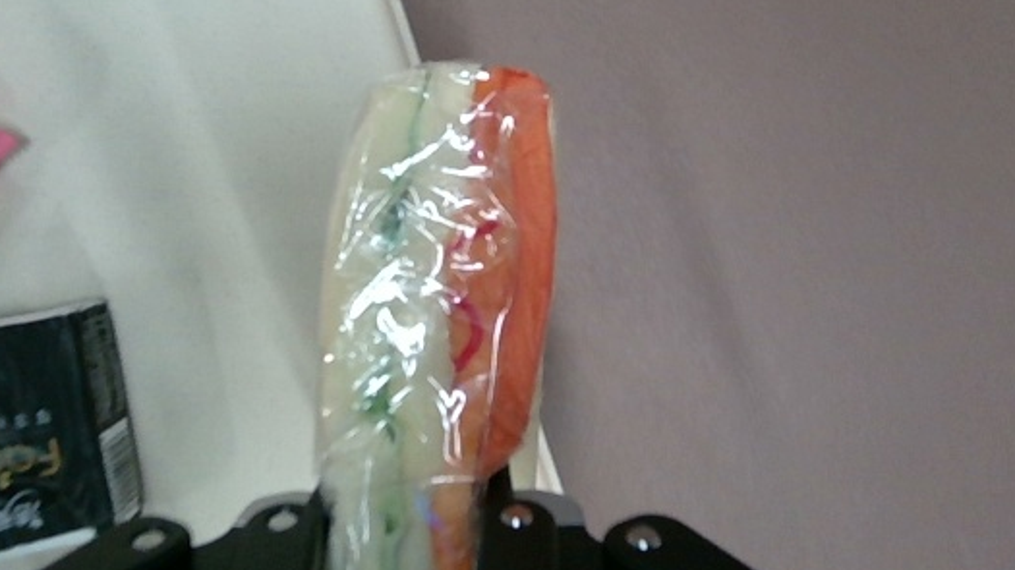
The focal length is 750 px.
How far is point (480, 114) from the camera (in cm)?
14.0
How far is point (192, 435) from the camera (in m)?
0.255
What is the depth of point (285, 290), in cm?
25.4
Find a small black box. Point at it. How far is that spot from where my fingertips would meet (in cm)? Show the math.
Where the fingertips would meet: pixel (431, 454), depth ~ 15.5 cm
Small black box: pixel (24, 433), depth ~ 22.5 cm
Ahead = object depth - fingertip depth = 22.5 - 15.5 = 7.0 cm
Right of the fingertips ~ -12.9 cm
Down from the fingertips ~ 1.9 cm
Total distance = sqrt(ahead**2 + right**2 + down**2) = sqrt(7.0**2 + (-12.9)**2 + 1.9**2) = 14.8 cm
